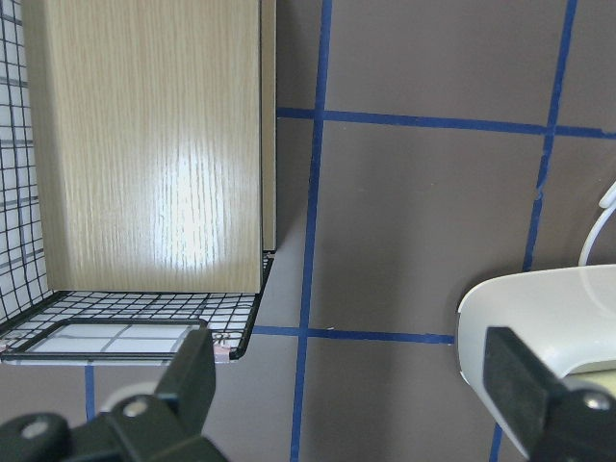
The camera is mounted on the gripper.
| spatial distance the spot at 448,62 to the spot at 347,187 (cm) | 16.4 |
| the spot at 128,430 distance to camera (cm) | 9.0 |
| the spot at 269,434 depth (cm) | 50.5 |
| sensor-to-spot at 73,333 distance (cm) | 34.6 |
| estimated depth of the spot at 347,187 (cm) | 47.3 |
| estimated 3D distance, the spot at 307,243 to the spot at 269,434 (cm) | 22.2 |
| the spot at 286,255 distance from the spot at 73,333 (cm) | 21.2 |
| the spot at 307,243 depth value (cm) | 47.8 |
